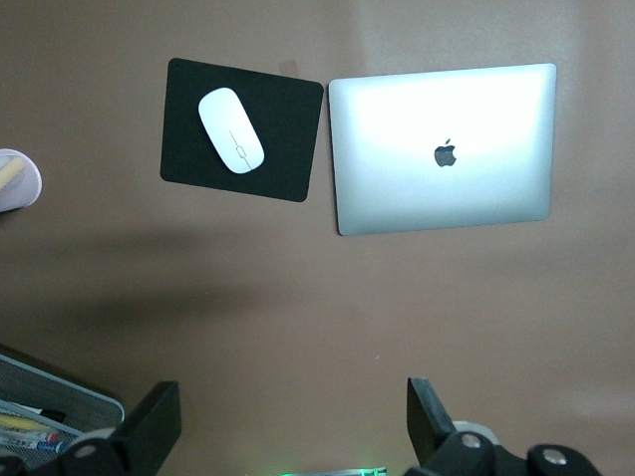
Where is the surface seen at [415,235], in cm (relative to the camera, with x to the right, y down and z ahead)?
(14.1, -0.4, 55.8)

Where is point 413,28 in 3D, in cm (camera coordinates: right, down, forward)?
(12.4, -27.2, 49.9)

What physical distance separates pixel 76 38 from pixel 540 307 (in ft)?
2.466

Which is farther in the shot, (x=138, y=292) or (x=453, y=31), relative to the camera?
(x=138, y=292)

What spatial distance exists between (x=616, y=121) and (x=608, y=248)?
0.181 m

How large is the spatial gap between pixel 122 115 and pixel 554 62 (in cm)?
58.2

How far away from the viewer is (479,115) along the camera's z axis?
51.9 cm

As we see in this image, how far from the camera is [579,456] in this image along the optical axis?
9.4cm

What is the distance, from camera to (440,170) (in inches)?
21.03

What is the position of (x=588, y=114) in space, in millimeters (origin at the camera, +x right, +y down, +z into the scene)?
(372, -170, 524)

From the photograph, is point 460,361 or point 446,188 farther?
point 460,361

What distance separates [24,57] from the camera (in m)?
0.501

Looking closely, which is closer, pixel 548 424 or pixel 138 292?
pixel 138 292

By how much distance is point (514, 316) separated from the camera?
0.587m

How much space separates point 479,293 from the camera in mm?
579

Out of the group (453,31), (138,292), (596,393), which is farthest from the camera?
(596,393)

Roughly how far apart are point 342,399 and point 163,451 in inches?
20.60

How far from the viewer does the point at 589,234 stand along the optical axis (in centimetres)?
56.1

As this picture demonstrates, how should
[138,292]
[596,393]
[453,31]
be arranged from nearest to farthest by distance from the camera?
[453,31], [138,292], [596,393]

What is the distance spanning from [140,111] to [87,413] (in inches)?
17.55

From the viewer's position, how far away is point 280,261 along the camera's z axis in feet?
1.851

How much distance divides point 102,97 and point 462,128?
484 mm

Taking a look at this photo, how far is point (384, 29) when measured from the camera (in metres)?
0.499
